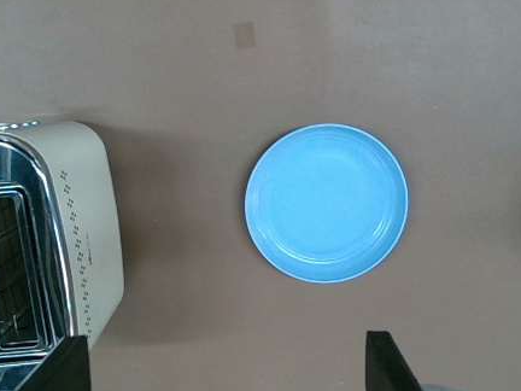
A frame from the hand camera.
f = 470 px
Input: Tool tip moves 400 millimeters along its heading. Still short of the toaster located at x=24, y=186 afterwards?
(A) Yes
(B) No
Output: (B)
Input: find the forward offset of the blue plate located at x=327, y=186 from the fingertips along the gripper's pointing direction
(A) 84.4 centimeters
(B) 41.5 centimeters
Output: (B)
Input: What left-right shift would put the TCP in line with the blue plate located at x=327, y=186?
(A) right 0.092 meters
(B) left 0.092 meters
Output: (A)
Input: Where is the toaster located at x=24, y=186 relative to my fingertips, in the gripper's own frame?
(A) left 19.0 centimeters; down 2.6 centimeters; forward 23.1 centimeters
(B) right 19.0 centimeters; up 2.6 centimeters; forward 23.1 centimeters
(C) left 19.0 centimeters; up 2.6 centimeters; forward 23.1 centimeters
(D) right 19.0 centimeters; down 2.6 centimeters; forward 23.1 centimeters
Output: (C)
